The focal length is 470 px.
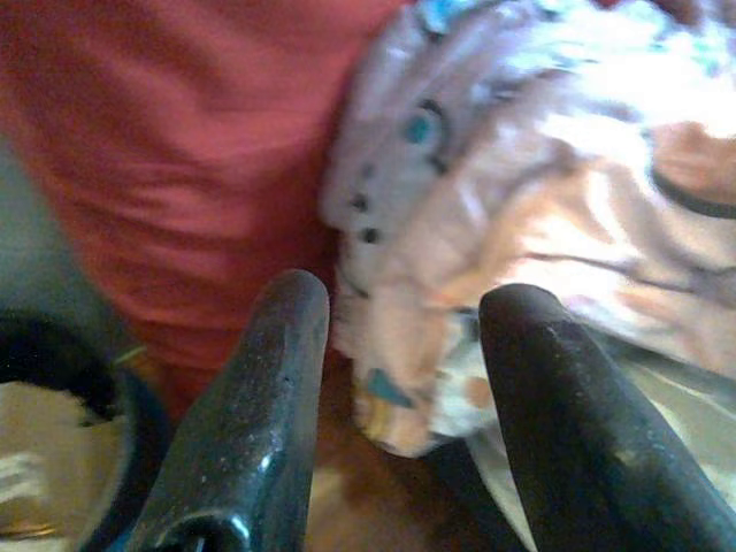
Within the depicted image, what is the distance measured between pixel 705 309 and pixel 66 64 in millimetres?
413

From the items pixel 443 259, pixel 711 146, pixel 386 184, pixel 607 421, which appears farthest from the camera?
pixel 386 184

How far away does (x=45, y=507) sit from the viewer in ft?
1.650

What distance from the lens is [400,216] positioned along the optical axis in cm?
42.4

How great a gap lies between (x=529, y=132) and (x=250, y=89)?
0.203 metres

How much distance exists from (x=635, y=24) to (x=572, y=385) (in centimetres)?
51.8

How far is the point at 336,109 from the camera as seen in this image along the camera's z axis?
411 millimetres

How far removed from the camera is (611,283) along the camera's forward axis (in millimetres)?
314

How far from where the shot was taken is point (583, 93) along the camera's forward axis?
1.129ft

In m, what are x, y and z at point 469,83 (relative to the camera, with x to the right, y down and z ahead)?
(0.083, -0.162, 0.383)

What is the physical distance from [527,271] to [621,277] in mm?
71

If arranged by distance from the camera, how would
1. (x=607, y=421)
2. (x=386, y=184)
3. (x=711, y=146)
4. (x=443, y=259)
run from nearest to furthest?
(x=607, y=421), (x=711, y=146), (x=443, y=259), (x=386, y=184)

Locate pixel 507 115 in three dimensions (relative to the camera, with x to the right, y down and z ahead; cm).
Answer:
(10.7, -12.6, 35.6)

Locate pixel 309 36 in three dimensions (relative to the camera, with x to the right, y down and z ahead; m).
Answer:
(-0.040, -0.165, 0.314)

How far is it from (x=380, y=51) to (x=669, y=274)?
27.9 centimetres

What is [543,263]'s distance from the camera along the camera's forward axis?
0.299 metres

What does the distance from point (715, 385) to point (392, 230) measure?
27.2 centimetres

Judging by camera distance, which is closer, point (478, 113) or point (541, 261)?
point (541, 261)

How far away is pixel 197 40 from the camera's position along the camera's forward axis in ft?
0.861

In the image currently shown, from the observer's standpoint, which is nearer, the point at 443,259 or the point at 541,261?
the point at 541,261

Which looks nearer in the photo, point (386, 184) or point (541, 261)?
point (541, 261)

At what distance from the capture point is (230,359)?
2.80 inches

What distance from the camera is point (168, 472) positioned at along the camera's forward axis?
5.8 centimetres
